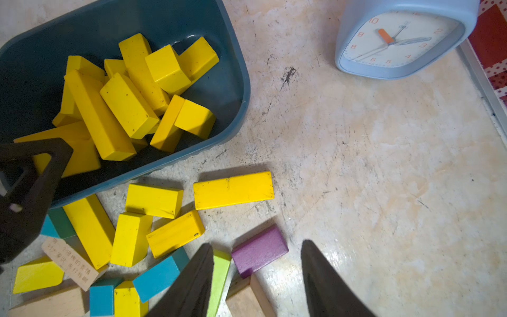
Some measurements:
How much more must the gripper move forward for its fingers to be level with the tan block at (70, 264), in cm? 7 cm
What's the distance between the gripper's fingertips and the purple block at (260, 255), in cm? 11 cm
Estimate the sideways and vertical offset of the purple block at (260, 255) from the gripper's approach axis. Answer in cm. right by 1 cm, down by 9 cm
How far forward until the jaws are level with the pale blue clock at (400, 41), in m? 0.14 m
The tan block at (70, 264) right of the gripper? no
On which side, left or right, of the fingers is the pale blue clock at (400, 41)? right
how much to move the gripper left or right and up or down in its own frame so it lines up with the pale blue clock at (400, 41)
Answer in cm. right by 14 cm, up by 10 cm
